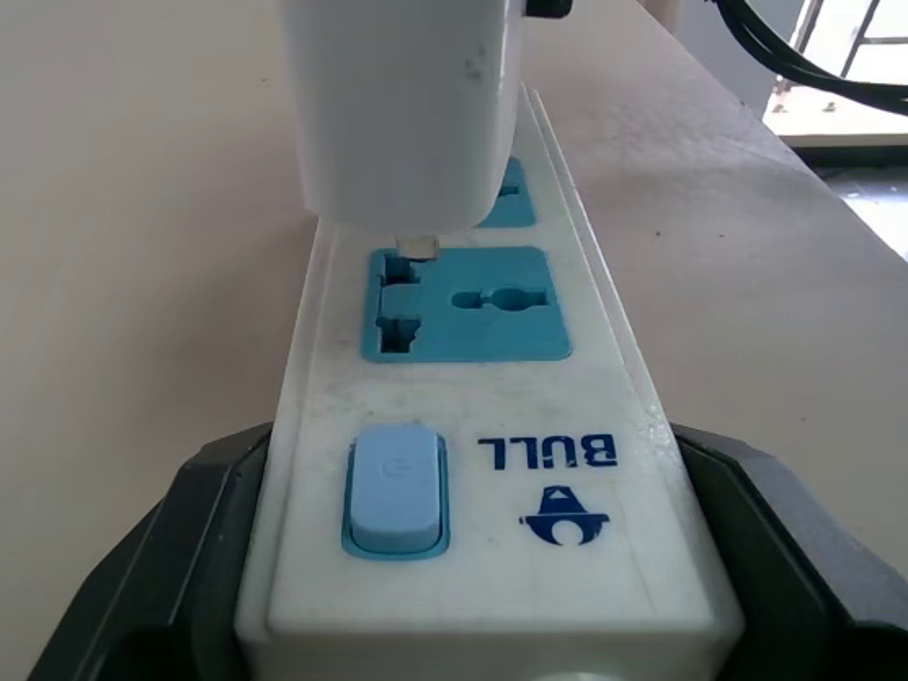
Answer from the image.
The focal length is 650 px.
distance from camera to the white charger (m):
0.07
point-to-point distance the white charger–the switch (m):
0.05
